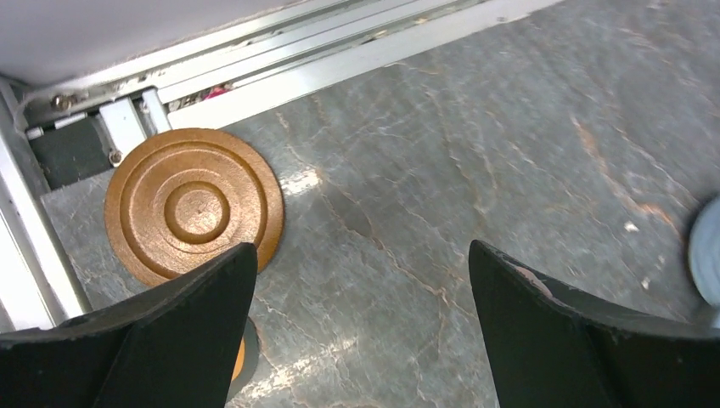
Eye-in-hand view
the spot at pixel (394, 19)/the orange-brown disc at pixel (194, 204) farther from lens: The spot at pixel (394, 19).
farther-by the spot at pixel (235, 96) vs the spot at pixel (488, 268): 5.3 in.
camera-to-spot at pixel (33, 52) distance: 8.9 in.
